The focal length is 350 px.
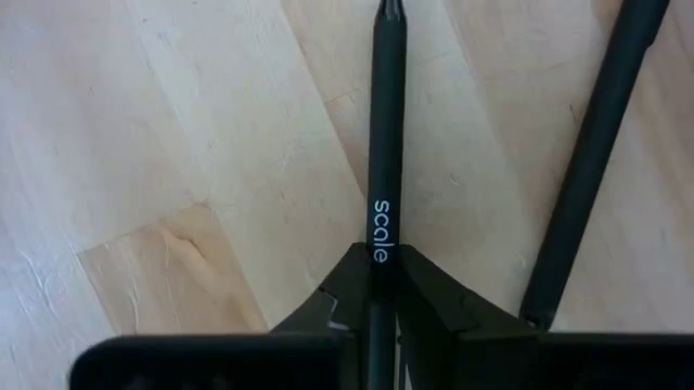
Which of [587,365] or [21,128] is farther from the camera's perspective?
[21,128]

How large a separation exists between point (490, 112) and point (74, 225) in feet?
0.430

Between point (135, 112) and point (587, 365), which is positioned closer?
point (587, 365)

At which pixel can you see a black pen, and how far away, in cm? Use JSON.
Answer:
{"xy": [387, 163], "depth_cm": 10.1}

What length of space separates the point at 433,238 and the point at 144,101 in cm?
9.6

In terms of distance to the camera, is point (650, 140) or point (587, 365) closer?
point (587, 365)

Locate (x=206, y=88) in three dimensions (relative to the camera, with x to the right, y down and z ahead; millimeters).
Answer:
(-43, -33, 104)

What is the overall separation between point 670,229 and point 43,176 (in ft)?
0.648

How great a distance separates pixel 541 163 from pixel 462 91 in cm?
3.5

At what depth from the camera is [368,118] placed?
0.107m

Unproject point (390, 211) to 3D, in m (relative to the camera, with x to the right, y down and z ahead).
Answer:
(0.012, 0.004, 0.102)

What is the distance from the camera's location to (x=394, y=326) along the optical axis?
10.1 centimetres

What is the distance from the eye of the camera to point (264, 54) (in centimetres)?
10.4

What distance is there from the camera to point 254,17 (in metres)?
0.103

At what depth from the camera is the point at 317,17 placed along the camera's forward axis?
105 millimetres

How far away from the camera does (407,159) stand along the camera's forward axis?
10.9 cm

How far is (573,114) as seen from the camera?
111 millimetres

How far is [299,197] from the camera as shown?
0.108 m
